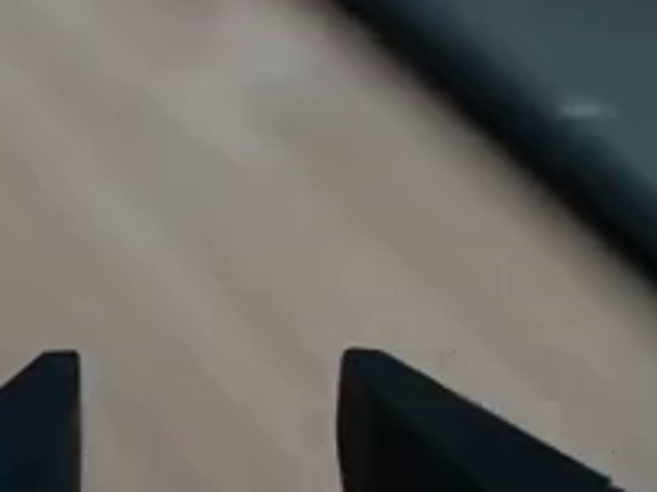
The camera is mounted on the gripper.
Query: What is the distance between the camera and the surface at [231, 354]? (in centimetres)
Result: 31.0 cm.
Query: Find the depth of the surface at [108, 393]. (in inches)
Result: Depth: 11.3 in.
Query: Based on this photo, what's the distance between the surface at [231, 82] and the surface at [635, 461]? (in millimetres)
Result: About 182 mm apart.
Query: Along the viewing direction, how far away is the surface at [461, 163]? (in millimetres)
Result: It's 401 mm away.
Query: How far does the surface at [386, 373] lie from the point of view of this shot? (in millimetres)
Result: Around 103 mm.
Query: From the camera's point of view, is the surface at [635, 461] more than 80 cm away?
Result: No.
